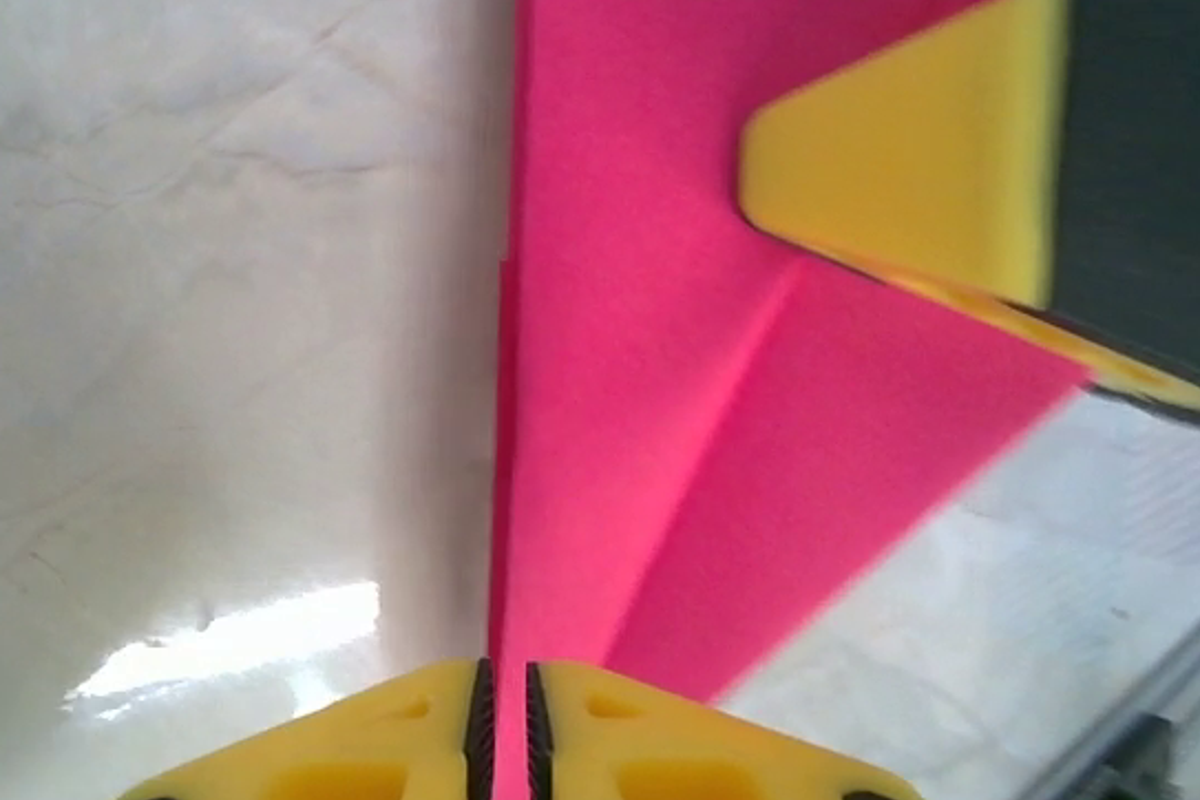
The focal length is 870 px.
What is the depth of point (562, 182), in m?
0.125
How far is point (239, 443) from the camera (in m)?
0.111
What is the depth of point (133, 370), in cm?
10.2
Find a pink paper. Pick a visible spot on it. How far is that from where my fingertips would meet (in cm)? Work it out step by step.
Where the fingertips would meet: at (509, 704), depth: about 9.3 cm
Pink paper: at (732, 416), depth: about 13.0 cm
Ahead = object depth - fingertip depth = 13.0 - 9.3 = 3.7 cm
Right of the fingertips: about 3.4 cm
Down from the fingertips: about -2.9 cm
Distance = sqrt(ahead^2 + right^2 + down^2) = sqrt(3.7^2 + 3.4^2 + (-2.9)^2) = 5.8 cm
